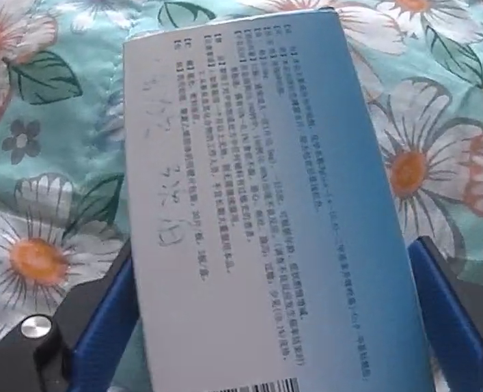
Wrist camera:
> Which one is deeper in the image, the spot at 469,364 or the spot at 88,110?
The spot at 88,110
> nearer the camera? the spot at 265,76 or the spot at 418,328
The spot at 418,328
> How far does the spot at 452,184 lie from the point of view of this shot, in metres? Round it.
About 0.14 meters
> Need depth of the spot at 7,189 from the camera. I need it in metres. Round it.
About 0.14 meters
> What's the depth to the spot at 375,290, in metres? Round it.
About 0.10 meters
